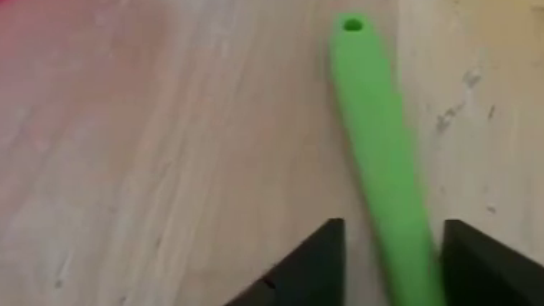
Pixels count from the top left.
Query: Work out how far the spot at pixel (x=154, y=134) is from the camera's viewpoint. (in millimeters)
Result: about 130 mm
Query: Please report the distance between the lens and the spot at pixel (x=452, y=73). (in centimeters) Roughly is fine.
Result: about 13 cm
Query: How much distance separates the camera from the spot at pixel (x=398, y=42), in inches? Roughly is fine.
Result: about 5 in
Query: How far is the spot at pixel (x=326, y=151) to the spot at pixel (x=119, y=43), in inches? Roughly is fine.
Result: about 3 in
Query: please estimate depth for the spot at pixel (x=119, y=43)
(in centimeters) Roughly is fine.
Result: about 15 cm
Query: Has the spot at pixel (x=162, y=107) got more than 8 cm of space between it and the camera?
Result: yes
